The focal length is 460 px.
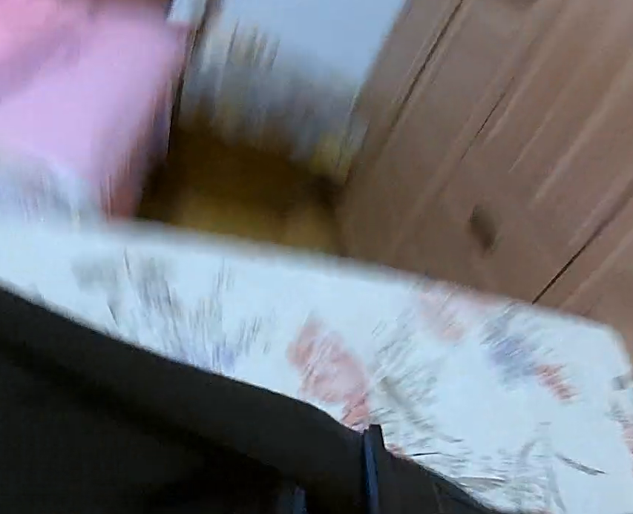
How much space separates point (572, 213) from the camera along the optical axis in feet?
2.086

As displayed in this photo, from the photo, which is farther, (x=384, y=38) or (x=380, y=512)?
(x=384, y=38)

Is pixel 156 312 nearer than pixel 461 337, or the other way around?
pixel 156 312

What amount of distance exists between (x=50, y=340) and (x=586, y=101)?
0.777 m

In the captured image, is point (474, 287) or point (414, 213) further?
point (414, 213)

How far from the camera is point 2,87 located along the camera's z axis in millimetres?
672

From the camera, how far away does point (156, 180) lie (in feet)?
4.256

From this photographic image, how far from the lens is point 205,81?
4.059 feet

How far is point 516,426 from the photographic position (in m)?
0.350

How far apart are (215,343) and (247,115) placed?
1067 millimetres

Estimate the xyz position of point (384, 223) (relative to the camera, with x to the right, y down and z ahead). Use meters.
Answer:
(0.186, -0.094, 1.256)

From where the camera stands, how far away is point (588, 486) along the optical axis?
32.4 cm

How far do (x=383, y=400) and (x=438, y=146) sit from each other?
0.862 metres

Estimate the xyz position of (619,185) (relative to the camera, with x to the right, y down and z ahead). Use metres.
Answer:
(0.430, -0.120, 0.554)

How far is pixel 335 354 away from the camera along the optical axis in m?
0.342

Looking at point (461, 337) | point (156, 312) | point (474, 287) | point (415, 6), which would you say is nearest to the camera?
point (156, 312)

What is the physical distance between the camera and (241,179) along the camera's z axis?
1.400 metres

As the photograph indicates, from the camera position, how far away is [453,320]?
42.2 cm

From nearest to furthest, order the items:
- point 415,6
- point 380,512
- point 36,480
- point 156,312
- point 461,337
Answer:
point 380,512
point 36,480
point 156,312
point 461,337
point 415,6

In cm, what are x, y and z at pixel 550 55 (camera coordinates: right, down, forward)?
(42.5, -39.8, 72.5)

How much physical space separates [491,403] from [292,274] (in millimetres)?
204

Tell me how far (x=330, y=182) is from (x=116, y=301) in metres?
1.190

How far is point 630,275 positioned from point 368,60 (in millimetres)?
1325
